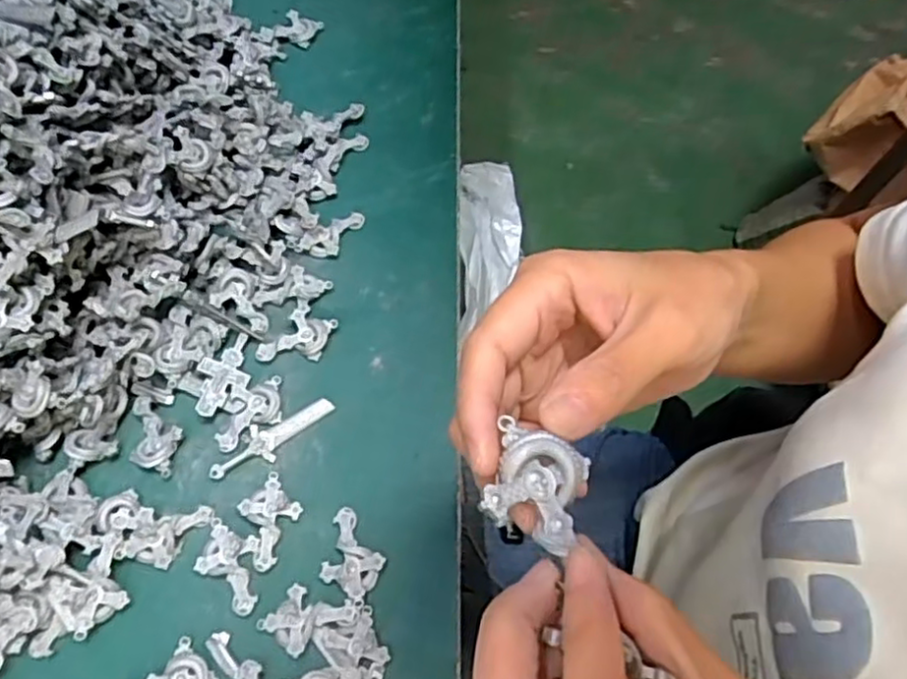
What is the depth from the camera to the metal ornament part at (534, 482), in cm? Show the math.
Opposite edges: (501, 416), (563, 557)
Physical span across the view ≈ 4.2 cm
Span in the image = sqrt((563 - 501)^2 + (557 - 416)^2) = 154 px
Focal length ≈ 690 px
Distance from the camera = focal length * physical span / span in the image = 690 * 4.2 / 154 = 18.8 cm
